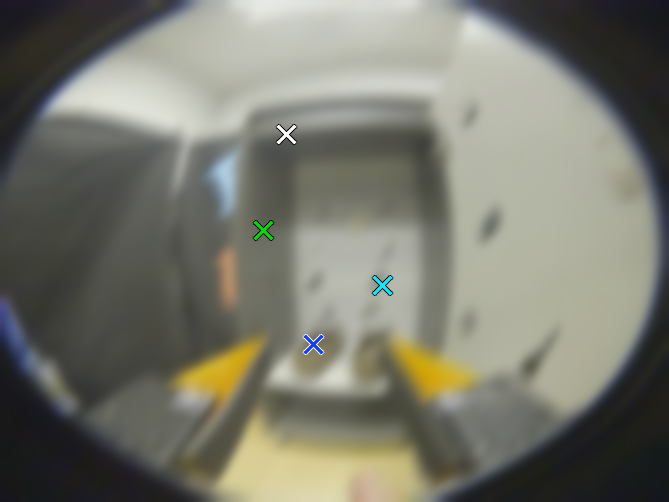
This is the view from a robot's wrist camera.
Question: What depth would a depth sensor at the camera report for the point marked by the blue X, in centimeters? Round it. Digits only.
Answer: 44

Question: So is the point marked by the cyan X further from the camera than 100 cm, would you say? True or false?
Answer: false

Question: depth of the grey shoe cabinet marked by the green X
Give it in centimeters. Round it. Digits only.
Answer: 45

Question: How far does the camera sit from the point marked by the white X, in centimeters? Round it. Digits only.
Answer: 39

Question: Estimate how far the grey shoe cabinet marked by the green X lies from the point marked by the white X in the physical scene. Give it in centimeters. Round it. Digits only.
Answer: 23

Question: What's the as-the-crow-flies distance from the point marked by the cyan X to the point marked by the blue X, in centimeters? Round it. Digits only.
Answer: 26

